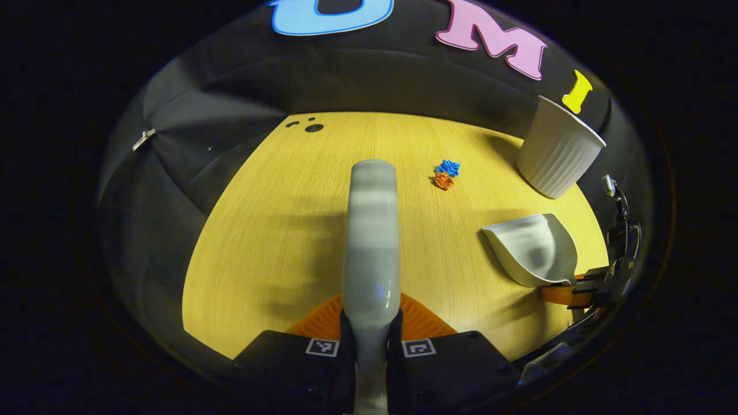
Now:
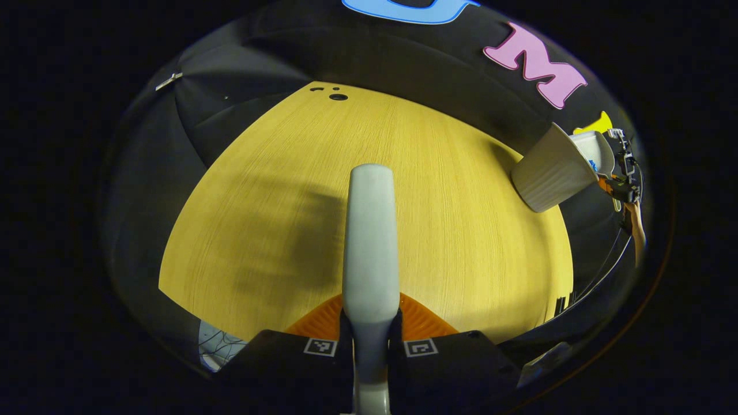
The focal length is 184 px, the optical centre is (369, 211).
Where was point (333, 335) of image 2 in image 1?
on the gripper
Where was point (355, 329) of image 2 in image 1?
on the gripper
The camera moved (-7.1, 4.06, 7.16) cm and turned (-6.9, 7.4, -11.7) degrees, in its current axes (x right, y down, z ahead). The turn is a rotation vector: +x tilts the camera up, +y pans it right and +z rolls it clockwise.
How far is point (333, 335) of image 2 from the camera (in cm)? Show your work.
In image 1: it moves with the camera, so can't triangulate
Depth ≈ 8.0 cm
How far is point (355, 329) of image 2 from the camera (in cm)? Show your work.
In image 1: it moves with the camera, so can't triangulate
Depth ≈ 9.2 cm
